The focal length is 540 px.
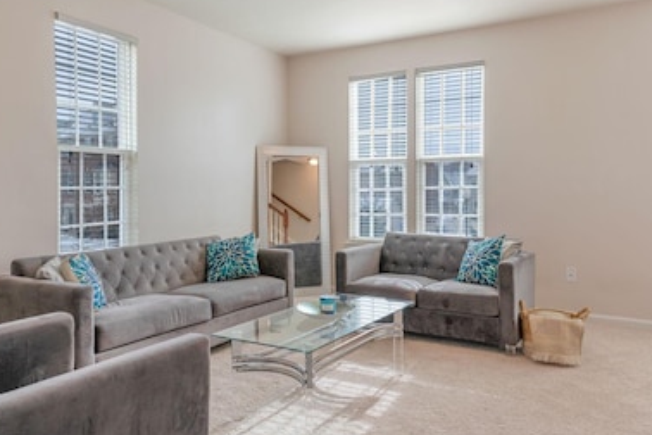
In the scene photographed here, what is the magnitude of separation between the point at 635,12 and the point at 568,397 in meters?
3.38

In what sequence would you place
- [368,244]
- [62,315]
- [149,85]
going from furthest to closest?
[368,244] > [149,85] > [62,315]

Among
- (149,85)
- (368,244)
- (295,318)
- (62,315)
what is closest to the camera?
(62,315)

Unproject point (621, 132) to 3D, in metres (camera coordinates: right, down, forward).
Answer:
(2.60, -0.75, 4.69)

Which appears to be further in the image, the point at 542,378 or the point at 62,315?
the point at 542,378

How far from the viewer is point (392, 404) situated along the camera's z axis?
3.10m

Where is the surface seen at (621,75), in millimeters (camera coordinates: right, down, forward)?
(2592, -1249, 4667)

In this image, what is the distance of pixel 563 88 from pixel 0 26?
454cm

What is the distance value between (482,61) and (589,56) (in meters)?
0.96

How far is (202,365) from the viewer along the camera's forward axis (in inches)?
75.6

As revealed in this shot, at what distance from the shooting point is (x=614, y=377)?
3502mm

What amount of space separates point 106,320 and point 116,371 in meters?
1.83

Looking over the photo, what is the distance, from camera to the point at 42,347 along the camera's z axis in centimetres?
217

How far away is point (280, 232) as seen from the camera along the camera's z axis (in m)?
6.12

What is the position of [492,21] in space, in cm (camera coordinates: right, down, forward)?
(159, -187, 509)

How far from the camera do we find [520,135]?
5149 millimetres

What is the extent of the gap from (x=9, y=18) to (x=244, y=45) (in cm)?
252

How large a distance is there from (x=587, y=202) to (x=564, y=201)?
0.19 m

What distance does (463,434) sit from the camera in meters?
2.72

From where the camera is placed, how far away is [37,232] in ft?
12.6

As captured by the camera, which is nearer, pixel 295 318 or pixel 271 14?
pixel 295 318

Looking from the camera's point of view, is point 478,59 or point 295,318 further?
point 478,59

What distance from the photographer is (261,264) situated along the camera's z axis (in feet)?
15.9
